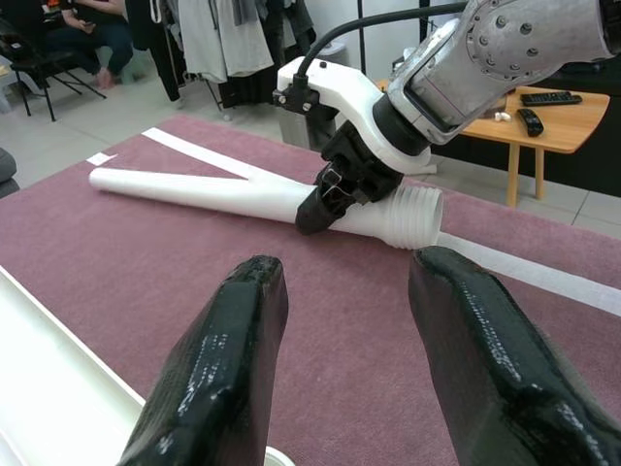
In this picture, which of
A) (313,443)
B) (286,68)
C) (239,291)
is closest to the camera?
(239,291)

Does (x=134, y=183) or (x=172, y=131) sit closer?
(x=134, y=183)

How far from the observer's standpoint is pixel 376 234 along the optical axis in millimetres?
332

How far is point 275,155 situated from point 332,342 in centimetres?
27.8

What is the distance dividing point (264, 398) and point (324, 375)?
204 mm

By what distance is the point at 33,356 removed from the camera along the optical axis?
1.047ft

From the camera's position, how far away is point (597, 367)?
231mm

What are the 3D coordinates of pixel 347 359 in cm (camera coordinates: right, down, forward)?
(2.3, 8.6, 26.7)

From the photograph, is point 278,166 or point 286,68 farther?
point 278,166

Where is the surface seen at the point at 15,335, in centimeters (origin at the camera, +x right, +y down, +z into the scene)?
(-26.0, 8.9, 34.3)

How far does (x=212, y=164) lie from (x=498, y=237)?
34.3cm

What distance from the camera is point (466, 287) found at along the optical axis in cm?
7.1

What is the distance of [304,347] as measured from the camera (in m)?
0.28

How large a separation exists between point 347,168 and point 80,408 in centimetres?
25.7

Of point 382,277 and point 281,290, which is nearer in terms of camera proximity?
point 281,290

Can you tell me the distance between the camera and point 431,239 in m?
0.31

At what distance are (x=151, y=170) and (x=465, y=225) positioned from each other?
1.293 ft

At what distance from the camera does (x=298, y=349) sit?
11.12 inches

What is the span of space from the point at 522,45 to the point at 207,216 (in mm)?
330

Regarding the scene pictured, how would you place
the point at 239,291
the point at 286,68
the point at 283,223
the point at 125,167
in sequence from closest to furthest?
the point at 239,291, the point at 286,68, the point at 283,223, the point at 125,167

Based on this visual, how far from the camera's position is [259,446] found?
0.218 feet

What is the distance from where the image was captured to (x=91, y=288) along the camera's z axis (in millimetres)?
377

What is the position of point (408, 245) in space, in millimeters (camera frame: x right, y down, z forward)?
(77, 10, 321)
